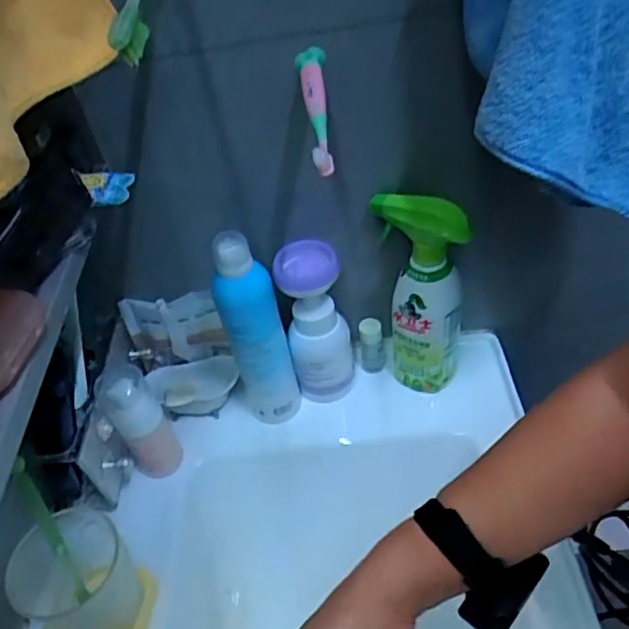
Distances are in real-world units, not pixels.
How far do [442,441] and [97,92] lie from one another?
0.467 meters

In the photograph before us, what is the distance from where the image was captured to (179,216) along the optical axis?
0.599 m

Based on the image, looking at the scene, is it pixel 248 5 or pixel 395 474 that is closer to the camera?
pixel 248 5

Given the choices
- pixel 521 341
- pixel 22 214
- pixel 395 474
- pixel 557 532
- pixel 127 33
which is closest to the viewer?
pixel 127 33

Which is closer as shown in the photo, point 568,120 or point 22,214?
point 568,120

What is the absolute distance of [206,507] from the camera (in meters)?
0.666

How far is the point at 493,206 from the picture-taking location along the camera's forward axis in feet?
1.933

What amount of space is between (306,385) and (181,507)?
7.61 inches

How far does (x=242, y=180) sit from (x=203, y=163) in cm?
5.7

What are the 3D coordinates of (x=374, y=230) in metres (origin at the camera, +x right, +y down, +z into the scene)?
(0.061, -0.085, 0.602)

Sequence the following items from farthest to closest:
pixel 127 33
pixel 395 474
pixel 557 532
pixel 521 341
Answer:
pixel 521 341, pixel 395 474, pixel 557 532, pixel 127 33

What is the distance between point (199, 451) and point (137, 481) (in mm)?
73

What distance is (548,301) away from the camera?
701 millimetres

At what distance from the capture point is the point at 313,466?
65.5 cm

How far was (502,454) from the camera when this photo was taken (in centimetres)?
40.1

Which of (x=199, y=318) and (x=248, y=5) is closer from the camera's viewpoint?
(x=248, y=5)

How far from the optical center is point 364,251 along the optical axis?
2.174 feet

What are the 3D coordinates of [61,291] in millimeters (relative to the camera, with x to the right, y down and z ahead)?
(-180, -17, 426)

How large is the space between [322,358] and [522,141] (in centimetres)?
31.4

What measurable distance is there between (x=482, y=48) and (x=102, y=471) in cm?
50.4

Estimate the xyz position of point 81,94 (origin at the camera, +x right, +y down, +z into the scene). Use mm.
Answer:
(-183, -172, 469)

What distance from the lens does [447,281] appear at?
22.99 inches

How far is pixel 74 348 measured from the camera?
1.912 ft
